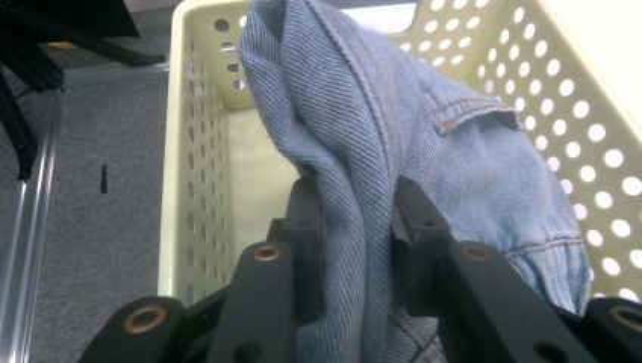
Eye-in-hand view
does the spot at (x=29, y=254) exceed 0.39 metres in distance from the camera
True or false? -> true
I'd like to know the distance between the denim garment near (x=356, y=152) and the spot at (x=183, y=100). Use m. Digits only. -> 0.106
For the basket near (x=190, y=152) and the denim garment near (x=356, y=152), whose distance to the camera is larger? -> basket
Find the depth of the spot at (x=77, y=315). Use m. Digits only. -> 0.791
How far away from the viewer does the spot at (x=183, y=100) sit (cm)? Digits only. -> 15.6
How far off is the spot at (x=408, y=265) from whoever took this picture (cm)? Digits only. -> 7.8
